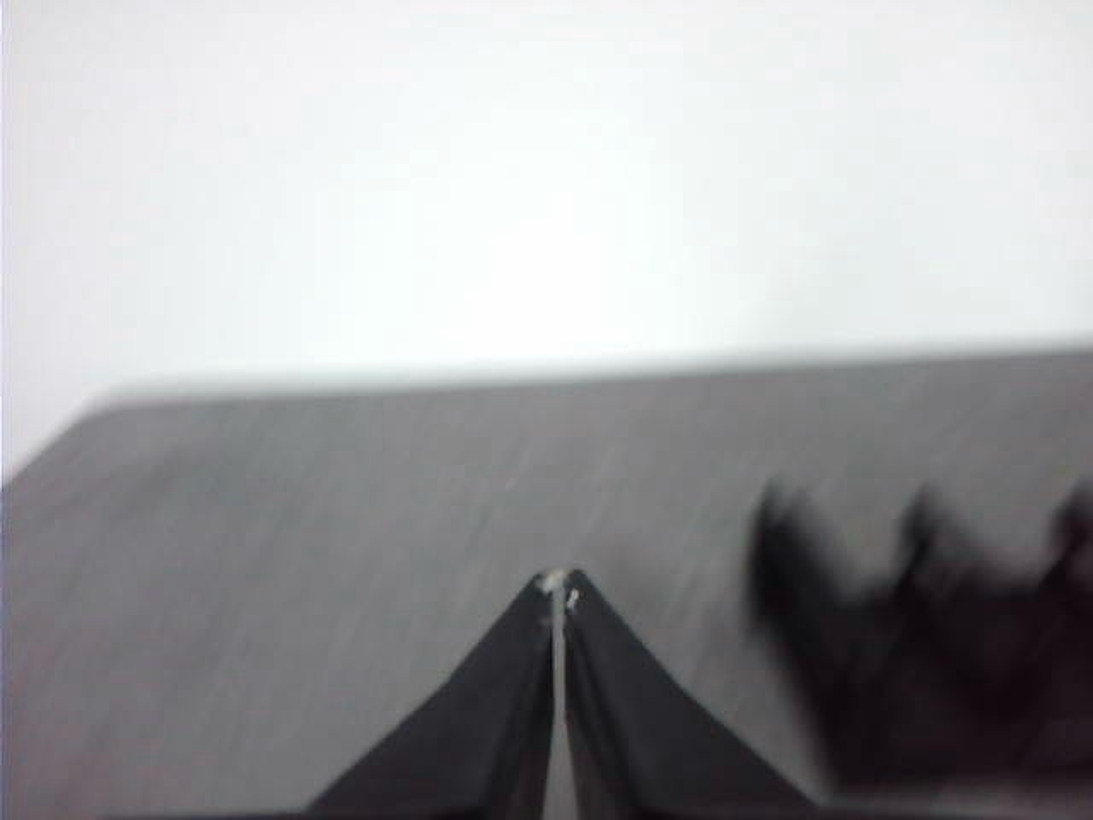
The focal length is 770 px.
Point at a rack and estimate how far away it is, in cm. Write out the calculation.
Location: (929, 658)
Opposite edges: (919, 497), (921, 784)
Span in the image = √((921 − 919)² + (784 − 497)²) = 287 px
Actual span ≈ 12.9 cm
Depth = focal length × actual span ÷ span in the image = 770 × 12.9 ÷ 287 = 34.6 cm
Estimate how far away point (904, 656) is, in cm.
37.1
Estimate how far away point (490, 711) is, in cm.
8.2
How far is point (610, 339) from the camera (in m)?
0.74
